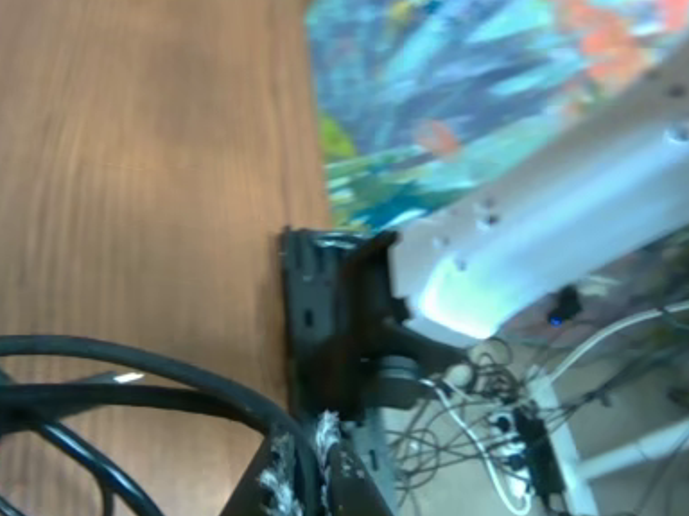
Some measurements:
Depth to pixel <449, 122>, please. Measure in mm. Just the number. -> 1011
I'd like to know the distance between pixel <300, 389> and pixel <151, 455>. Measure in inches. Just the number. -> 4.4
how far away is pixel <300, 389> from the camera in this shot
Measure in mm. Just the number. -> 428
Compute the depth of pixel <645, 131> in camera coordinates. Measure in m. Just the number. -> 0.232
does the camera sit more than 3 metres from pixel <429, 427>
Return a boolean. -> False
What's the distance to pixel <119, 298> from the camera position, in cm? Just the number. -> 42.5
